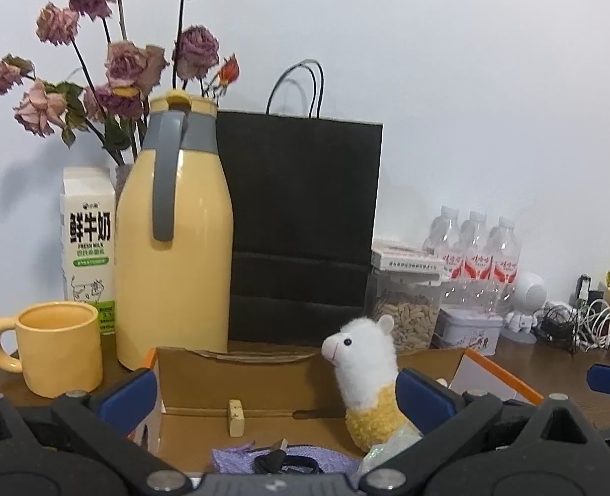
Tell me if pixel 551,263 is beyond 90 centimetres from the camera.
No
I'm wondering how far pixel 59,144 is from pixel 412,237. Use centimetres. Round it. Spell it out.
Sixty-seven centimetres
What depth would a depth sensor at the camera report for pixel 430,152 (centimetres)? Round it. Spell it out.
Sixty-four centimetres
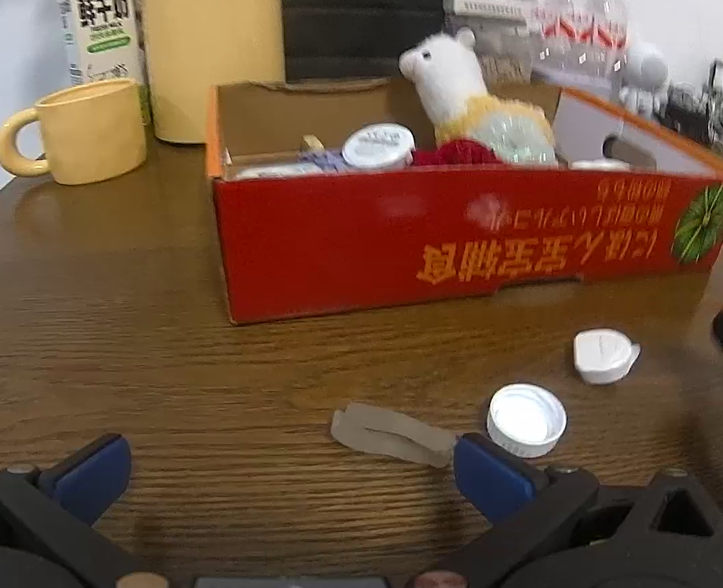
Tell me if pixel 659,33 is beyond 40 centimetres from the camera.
Yes
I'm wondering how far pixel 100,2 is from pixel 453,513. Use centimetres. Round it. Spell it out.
Fifty-seven centimetres
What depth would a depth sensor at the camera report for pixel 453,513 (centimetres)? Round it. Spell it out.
Fifteen centimetres
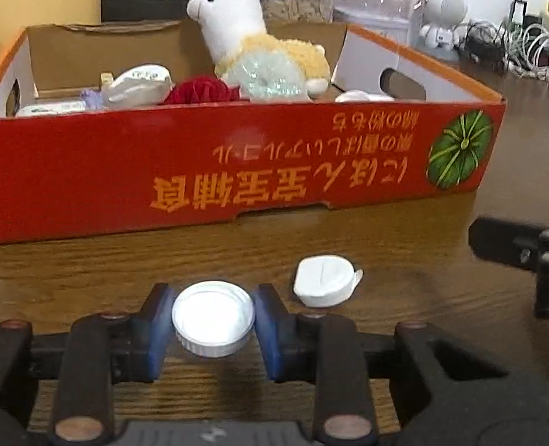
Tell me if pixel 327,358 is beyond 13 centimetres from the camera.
No
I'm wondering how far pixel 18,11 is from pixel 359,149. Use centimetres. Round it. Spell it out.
Thirty-seven centimetres
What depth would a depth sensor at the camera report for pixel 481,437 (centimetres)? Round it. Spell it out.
Six centimetres
